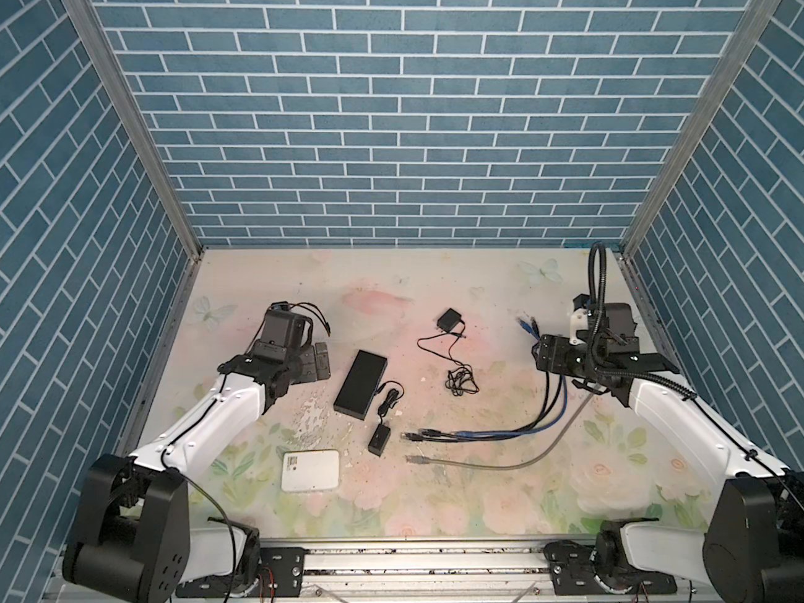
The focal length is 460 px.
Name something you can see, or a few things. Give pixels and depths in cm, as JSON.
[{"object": "white flat box", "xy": [301, 469], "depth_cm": 84.4}]
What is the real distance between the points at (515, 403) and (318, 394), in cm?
41.7
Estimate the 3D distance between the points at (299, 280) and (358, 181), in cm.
29.3
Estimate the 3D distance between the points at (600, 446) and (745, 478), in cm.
48.2
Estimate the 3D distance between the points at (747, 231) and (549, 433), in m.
0.537
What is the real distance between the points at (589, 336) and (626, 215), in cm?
64.1
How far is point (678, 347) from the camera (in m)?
1.082
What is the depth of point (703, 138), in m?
0.993
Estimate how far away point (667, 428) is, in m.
0.549
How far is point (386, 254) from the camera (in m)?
1.240
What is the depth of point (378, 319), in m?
1.099
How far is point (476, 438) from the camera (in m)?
0.891
